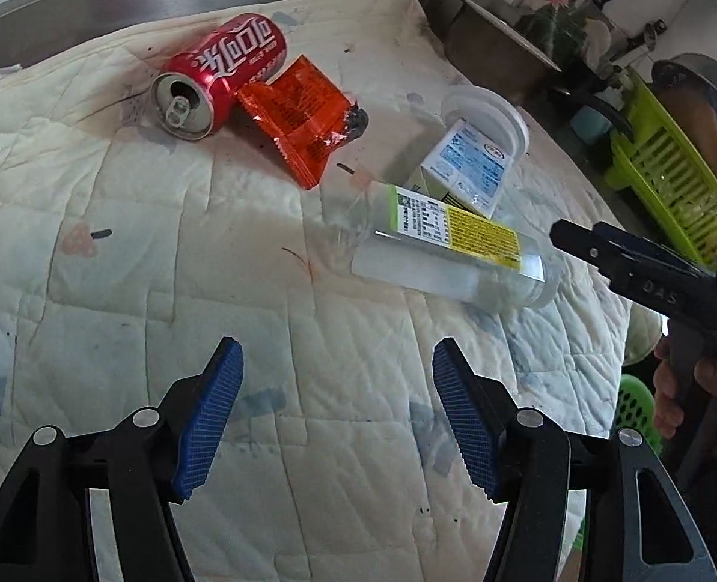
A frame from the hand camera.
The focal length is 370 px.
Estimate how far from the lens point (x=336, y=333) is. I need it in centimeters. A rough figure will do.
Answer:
Approximately 22 centimeters
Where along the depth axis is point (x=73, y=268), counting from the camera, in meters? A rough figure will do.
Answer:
Approximately 0.16 meters
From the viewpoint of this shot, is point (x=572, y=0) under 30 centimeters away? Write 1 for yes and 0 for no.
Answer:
0
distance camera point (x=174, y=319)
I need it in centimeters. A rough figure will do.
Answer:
Approximately 18 centimeters
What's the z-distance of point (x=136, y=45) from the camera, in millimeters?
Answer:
Approximately 185 millimeters
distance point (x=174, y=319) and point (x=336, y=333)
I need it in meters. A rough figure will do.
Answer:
Approximately 0.09 meters
